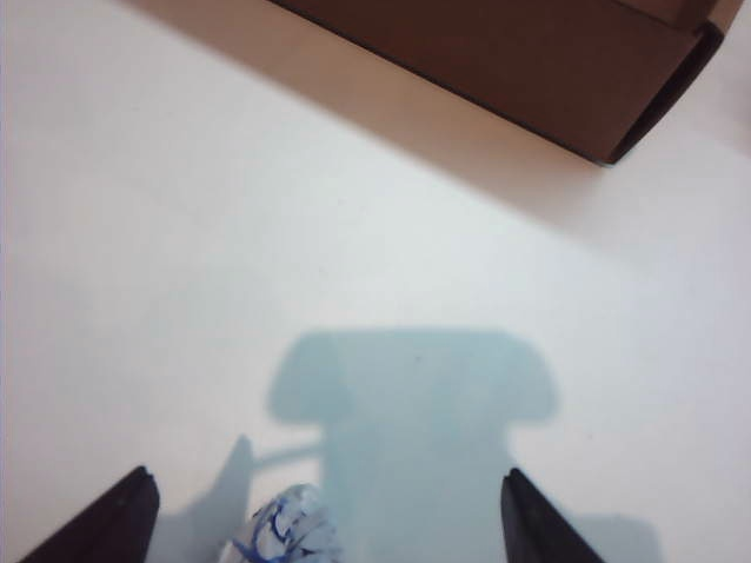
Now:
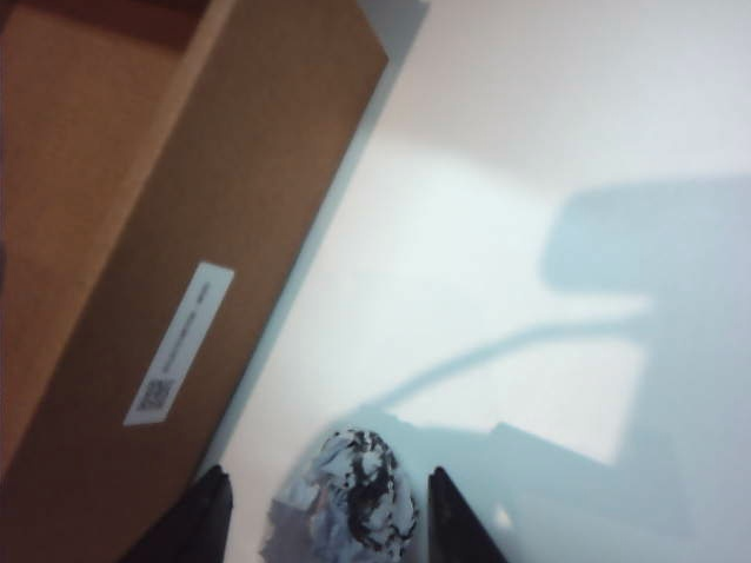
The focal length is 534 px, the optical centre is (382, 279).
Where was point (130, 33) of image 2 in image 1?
out of view
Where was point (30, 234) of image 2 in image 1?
out of view
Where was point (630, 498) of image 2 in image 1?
out of view
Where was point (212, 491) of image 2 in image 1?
on the gripper
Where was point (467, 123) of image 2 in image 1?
out of view
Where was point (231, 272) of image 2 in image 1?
out of view
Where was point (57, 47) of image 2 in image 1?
out of view
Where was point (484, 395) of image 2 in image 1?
out of view
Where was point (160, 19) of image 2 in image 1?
out of view
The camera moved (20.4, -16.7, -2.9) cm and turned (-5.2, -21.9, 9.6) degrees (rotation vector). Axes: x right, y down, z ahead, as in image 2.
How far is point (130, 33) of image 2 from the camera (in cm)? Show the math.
In image 1: out of view, so can't triangulate
Depth ≈ 21.3 cm
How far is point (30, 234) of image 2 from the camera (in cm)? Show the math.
In image 1: out of view, so can't triangulate
Depth ≈ 21.6 cm
